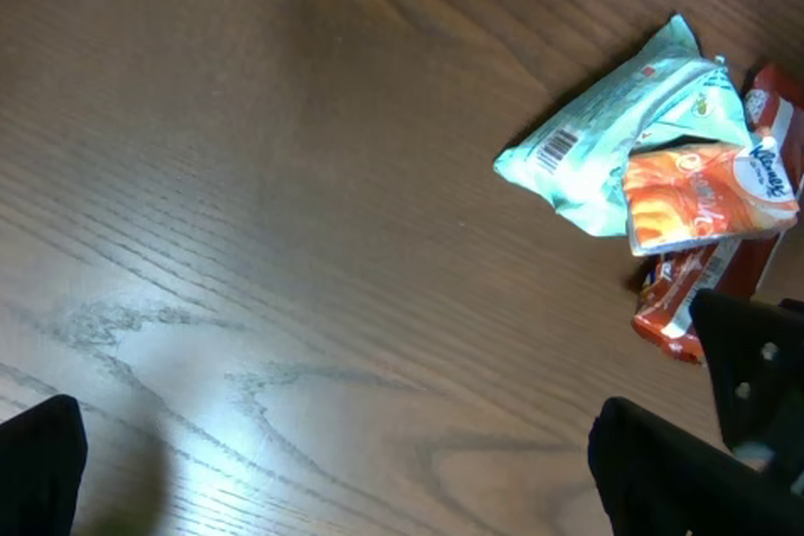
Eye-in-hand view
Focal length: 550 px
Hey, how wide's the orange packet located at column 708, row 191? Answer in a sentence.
I'd put it at 4.8cm.
